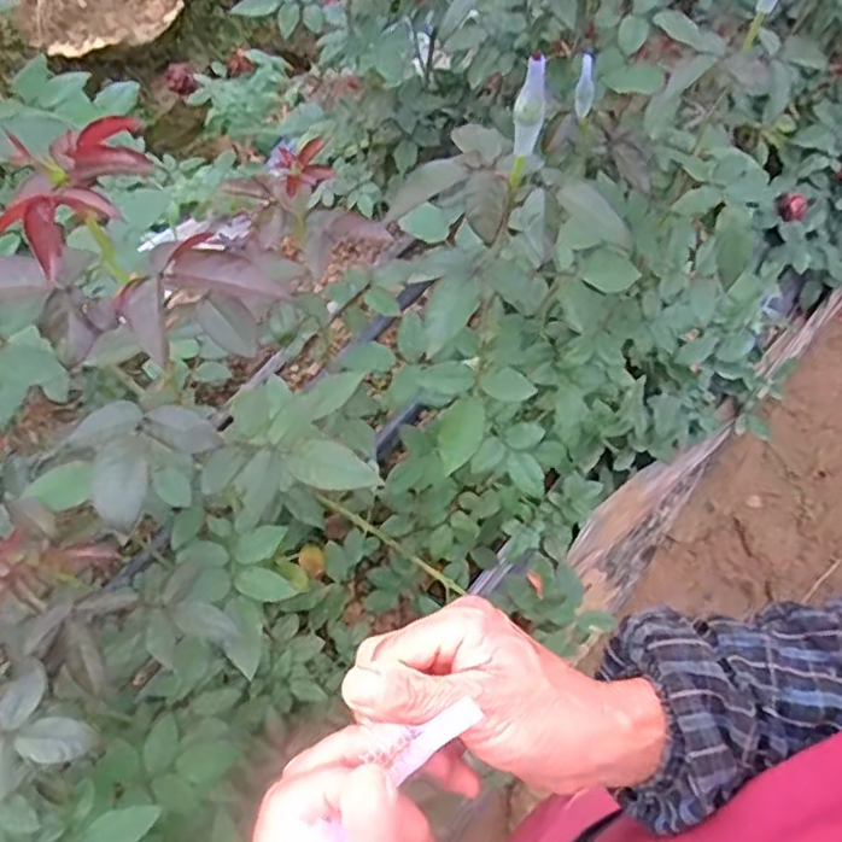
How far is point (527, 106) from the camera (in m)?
0.404
